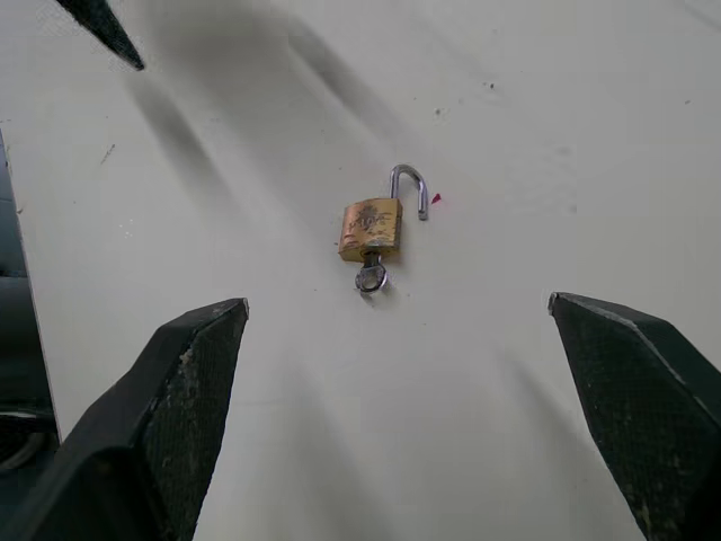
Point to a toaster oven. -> I can't find the toaster oven in this picture.
